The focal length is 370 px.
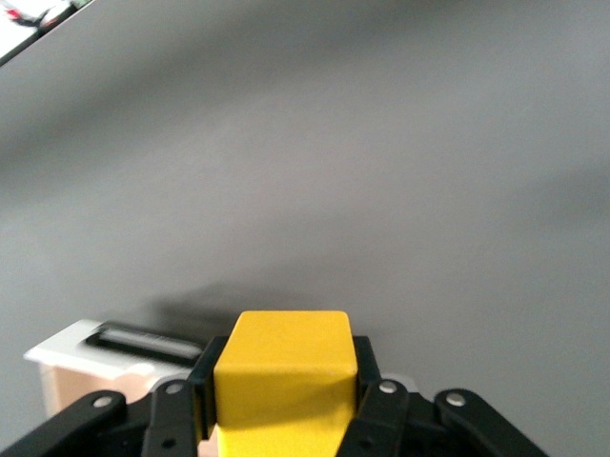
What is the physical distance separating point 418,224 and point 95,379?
525mm

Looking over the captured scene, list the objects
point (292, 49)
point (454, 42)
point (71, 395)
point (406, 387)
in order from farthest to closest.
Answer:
1. point (71, 395)
2. point (292, 49)
3. point (454, 42)
4. point (406, 387)

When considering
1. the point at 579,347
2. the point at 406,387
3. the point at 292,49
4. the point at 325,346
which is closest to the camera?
the point at 406,387

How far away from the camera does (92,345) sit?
485mm

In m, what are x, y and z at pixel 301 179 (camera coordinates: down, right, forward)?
(-0.067, -0.008, 0.490)

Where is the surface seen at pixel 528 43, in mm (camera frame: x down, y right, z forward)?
(-196, 232, 383)

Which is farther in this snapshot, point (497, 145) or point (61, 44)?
point (61, 44)

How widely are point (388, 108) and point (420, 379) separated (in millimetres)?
395

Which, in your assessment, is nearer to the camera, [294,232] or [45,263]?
[294,232]

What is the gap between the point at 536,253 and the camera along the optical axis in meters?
0.453

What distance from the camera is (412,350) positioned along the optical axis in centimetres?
53.9

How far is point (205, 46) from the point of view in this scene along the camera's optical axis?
1.506ft

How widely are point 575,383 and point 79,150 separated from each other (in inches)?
30.89

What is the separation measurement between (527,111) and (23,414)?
1114 millimetres

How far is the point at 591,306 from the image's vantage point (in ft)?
1.509

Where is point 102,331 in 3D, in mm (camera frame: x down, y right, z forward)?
(139, -280, 500)

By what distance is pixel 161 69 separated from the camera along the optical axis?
482mm

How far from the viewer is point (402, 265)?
0.498 meters

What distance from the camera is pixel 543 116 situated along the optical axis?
0.402 meters

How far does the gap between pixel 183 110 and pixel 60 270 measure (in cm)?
38.7

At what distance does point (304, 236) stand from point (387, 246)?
114mm

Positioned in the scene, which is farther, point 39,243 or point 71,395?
point 39,243

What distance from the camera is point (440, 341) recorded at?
1.719ft
